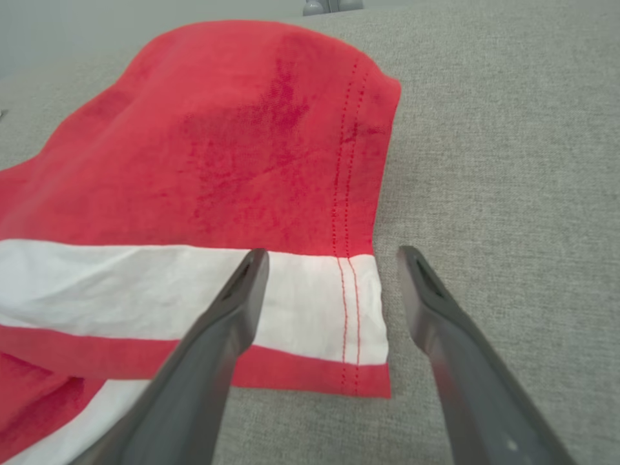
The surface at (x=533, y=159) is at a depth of 0.146m.
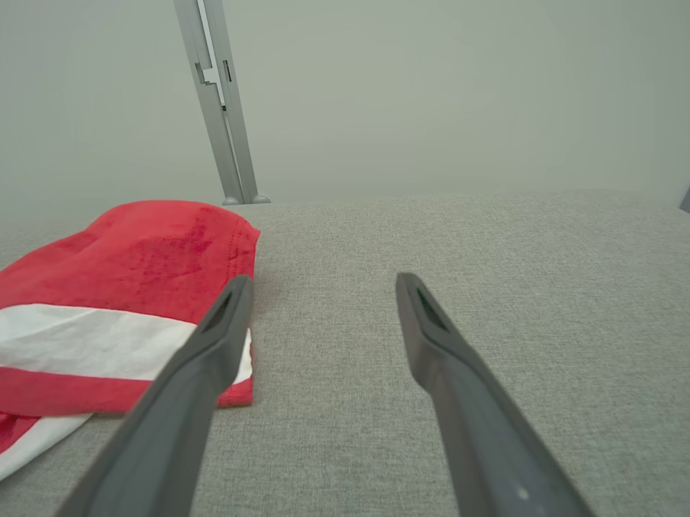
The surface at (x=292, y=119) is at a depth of 0.671m.
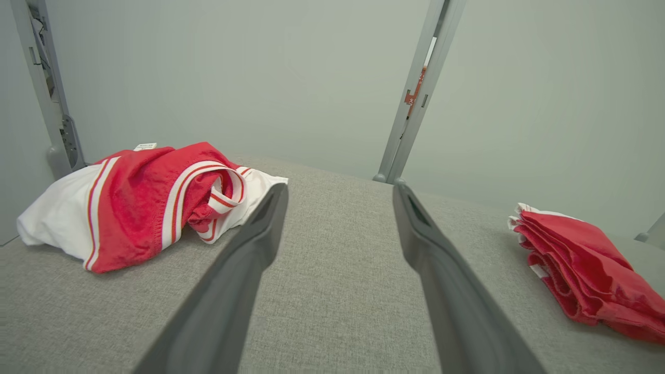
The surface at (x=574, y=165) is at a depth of 0.748m.
